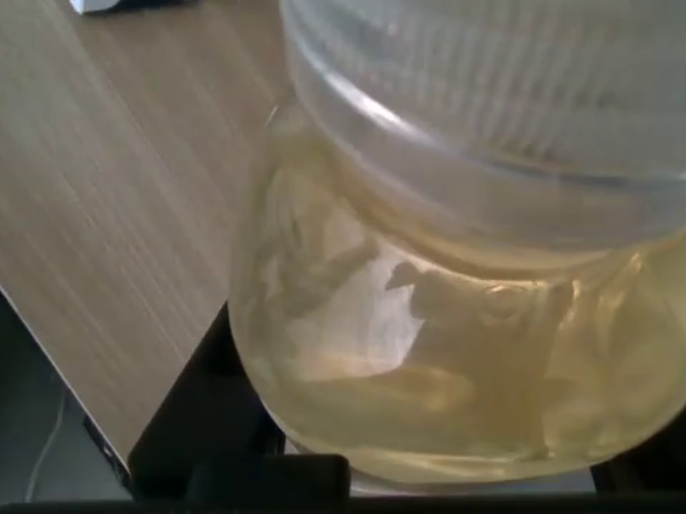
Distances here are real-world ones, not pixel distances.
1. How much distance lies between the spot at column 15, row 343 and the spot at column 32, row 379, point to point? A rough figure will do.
approximately 8 centimeters
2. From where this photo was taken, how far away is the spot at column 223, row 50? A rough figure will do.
approximately 45 centimeters
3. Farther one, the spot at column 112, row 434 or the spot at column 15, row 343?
the spot at column 15, row 343
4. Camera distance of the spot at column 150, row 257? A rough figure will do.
approximately 36 centimeters
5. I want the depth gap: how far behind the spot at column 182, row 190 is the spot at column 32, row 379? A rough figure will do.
approximately 55 centimeters
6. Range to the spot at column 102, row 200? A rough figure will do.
approximately 36 centimeters
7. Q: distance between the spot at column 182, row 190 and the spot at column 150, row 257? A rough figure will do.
approximately 6 centimeters
